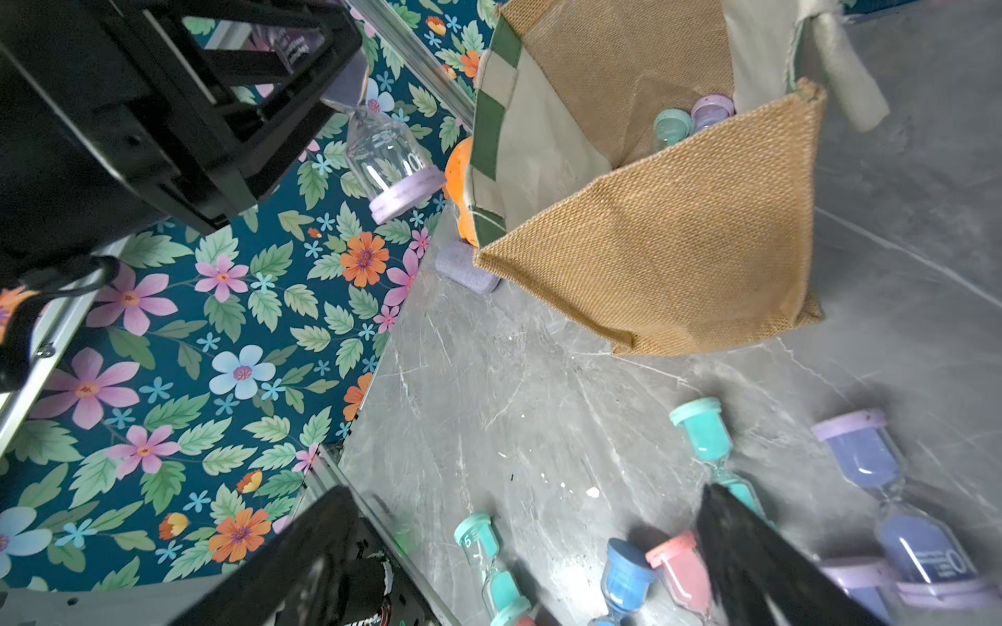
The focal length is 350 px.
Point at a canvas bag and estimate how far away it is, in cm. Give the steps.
Position in the image: (663, 244)
Edge pixels: (466, 177), (812, 177)
Size in pixels = 812 − 466 = 346 px
True size ≈ 20.4 cm
Distance = focal length × true size / size in pixels = 350 × 20.4 / 346 = 20.6 cm
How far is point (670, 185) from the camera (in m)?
0.18
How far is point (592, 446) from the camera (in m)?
0.38
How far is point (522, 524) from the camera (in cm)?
39.5
